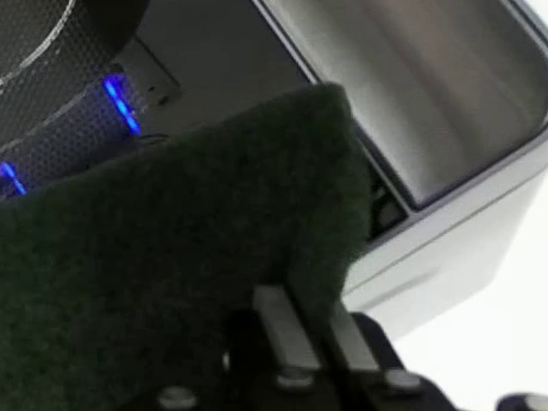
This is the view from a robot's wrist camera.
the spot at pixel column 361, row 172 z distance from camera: 17.1 cm
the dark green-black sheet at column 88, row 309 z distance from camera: 16.8 cm
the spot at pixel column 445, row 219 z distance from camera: 18.3 cm
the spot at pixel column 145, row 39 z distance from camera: 19.7 cm
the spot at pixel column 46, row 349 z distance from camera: 16.7 cm
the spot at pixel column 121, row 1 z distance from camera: 20.2 cm
